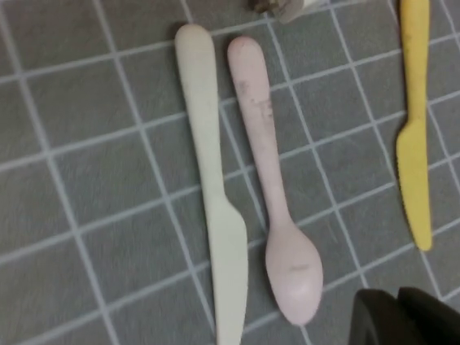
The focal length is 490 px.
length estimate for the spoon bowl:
5.3 cm
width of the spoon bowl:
3.1 cm
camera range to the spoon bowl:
26.5 cm
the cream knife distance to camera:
26.2 cm
